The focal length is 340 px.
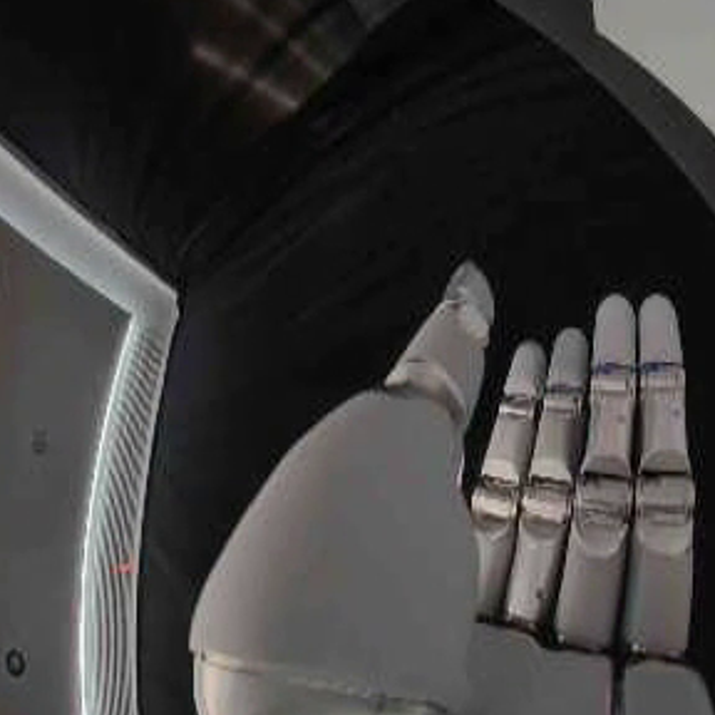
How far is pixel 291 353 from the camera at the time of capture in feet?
3.055

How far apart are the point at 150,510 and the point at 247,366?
0.683 meters

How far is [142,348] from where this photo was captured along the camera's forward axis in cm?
136.7

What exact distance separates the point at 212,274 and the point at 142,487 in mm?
758

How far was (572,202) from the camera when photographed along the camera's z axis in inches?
24.02

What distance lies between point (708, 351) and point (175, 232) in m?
1.738

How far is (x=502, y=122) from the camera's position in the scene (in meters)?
0.793

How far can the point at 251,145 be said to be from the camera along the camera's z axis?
3.822 ft

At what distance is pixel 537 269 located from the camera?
60.7 cm

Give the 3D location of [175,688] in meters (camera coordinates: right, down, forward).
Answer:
(-0.677, 0.838, 0.843)

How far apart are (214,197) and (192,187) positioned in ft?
0.315

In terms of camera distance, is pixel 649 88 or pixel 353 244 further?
pixel 353 244

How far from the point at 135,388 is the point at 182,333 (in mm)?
275

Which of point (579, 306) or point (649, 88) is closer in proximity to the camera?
point (649, 88)

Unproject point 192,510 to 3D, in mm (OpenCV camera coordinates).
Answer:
(-552, 370, 1002)

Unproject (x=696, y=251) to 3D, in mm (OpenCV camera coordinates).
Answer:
(619, -196, 419)

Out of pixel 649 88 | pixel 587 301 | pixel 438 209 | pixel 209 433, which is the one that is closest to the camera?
pixel 649 88

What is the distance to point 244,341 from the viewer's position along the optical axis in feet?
3.578

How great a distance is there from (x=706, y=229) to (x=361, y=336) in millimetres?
765

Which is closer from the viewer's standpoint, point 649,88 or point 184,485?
point 649,88

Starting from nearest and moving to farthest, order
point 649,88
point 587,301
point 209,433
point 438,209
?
point 649,88
point 587,301
point 438,209
point 209,433

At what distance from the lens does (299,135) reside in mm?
1155

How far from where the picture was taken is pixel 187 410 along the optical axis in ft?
3.900
